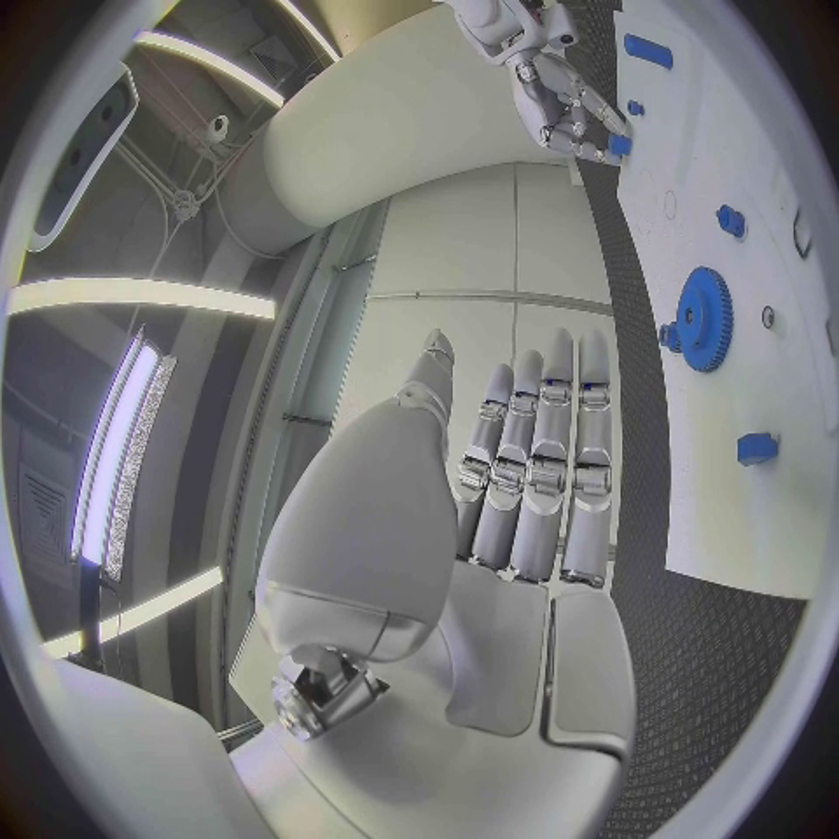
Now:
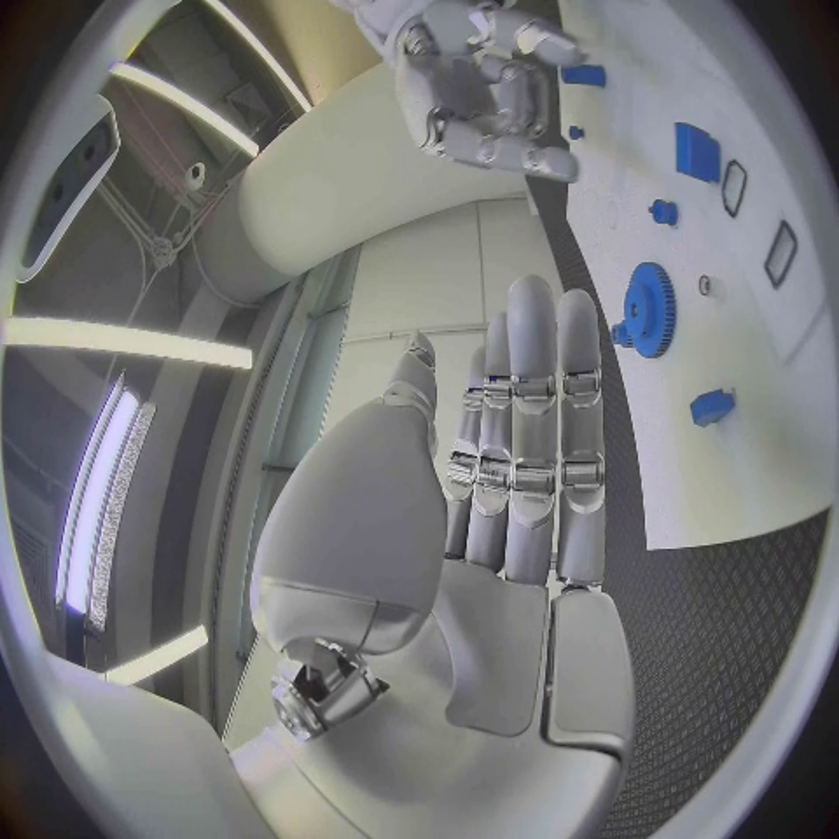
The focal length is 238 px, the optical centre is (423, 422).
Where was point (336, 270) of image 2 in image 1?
[363, 222]
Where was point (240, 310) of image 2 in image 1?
[264, 260]
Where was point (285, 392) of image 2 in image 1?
[308, 344]
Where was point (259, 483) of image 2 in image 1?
[279, 432]
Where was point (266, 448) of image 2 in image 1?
[287, 399]
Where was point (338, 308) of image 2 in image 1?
[363, 262]
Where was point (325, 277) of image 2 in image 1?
[352, 229]
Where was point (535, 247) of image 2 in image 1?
[574, 219]
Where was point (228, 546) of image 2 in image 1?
[245, 493]
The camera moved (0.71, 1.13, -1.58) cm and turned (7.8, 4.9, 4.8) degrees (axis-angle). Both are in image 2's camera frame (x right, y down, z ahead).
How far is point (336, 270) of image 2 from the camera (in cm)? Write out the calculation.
In image 1: (363, 222)
Lens distortion: too large to triangulate
Depth by eye ≈ 211.6 cm
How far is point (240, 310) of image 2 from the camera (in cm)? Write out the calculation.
In image 1: (264, 260)
Lens distortion: too large to triangulate
Depth by eye ≈ 155.8 cm
